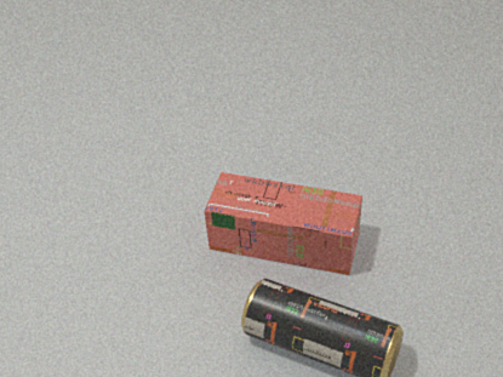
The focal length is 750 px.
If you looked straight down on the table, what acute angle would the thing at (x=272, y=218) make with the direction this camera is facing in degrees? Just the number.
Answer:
71
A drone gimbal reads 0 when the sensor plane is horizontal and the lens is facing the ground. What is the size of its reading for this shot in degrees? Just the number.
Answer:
44
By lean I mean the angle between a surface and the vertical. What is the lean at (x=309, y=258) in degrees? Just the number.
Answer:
0
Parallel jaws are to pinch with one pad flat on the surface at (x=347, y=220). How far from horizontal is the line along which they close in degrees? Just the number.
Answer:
90
